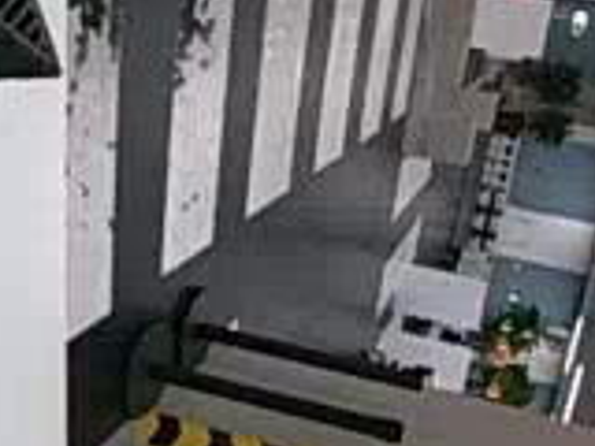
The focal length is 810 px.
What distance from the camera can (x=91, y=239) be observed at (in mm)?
2235

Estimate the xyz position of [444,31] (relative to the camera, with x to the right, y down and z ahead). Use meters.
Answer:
(1.241, -1.600, 6.844)

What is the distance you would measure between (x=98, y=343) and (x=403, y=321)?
18.851 feet

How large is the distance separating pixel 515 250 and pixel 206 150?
12.545 meters

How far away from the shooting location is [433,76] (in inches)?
267.43

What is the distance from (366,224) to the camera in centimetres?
594.5

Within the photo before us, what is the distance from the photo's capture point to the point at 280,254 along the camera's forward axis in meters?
4.009

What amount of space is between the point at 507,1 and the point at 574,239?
6.984 metres

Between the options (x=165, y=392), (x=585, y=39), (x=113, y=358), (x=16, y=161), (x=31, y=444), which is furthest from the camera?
(x=585, y=39)

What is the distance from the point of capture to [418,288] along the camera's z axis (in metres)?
7.759

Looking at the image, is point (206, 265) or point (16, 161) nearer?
point (16, 161)

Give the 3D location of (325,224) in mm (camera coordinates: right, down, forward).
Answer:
(168, 17, 4702)

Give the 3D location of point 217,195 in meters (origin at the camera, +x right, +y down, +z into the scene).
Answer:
(-0.292, -0.099, 3.034)

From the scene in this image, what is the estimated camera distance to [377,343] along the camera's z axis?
7.696 m

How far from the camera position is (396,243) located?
7490 millimetres

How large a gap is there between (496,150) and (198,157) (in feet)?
40.288

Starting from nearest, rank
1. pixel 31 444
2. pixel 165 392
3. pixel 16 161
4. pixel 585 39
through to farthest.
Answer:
pixel 16 161, pixel 31 444, pixel 165 392, pixel 585 39

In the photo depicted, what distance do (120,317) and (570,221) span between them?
12.932 m

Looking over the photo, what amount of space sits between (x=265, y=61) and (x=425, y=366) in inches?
193.83

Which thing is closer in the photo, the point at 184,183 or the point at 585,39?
the point at 184,183

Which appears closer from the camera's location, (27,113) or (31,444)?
(27,113)

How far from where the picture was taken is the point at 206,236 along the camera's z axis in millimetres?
3034

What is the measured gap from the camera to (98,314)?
7.710 ft
